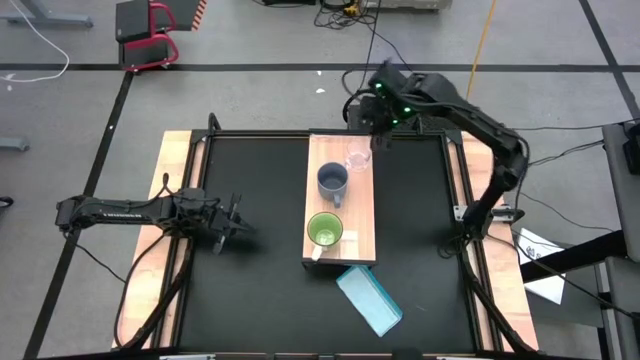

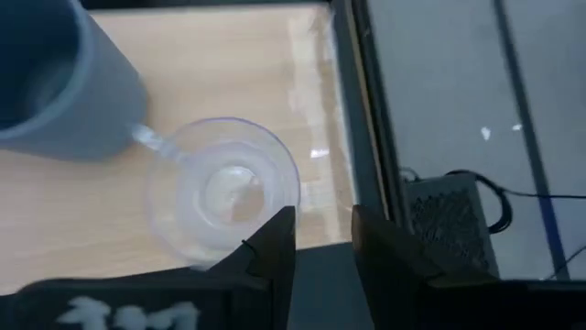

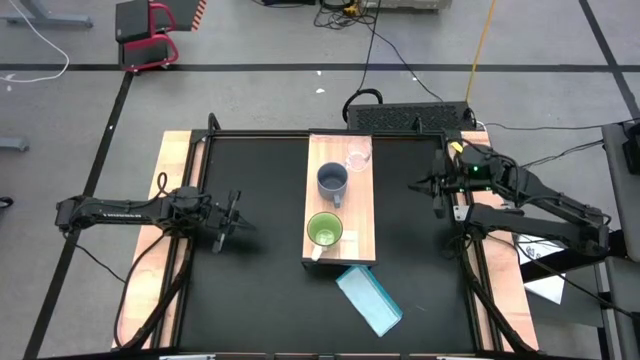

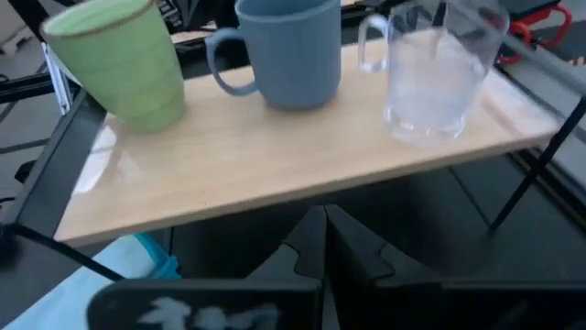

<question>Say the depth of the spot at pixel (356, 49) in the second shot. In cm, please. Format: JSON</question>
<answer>{"value_cm": 25.2}</answer>
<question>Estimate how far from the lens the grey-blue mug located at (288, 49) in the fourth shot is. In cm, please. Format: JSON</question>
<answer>{"value_cm": 23.1}</answer>
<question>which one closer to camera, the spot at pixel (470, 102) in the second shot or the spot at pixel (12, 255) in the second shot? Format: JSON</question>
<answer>{"value": "spot at pixel (12, 255) in the second shot"}</answer>
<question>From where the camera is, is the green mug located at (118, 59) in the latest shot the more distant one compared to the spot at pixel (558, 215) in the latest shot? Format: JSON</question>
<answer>{"value": false}</answer>
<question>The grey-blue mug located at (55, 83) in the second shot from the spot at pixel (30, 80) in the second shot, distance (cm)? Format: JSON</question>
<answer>{"value_cm": 1.3}</answer>
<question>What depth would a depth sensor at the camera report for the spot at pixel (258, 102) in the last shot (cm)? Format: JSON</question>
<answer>{"value_cm": 30.9}</answer>
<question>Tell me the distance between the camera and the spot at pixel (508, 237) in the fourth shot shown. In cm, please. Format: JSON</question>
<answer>{"value_cm": 34.0}</answer>
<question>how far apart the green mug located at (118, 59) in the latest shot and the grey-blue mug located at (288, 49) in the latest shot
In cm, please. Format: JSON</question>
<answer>{"value_cm": 13.2}</answer>
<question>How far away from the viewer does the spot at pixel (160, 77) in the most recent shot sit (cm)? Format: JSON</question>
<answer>{"value_cm": 26.3}</answer>
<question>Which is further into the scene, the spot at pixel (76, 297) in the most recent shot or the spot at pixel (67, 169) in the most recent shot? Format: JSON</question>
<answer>{"value": "spot at pixel (76, 297) in the most recent shot"}</answer>
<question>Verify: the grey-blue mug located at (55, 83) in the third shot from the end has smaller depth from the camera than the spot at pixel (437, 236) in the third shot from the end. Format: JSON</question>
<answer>{"value": true}</answer>
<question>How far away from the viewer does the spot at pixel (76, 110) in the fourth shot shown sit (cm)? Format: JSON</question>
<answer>{"value_cm": 28.4}</answer>
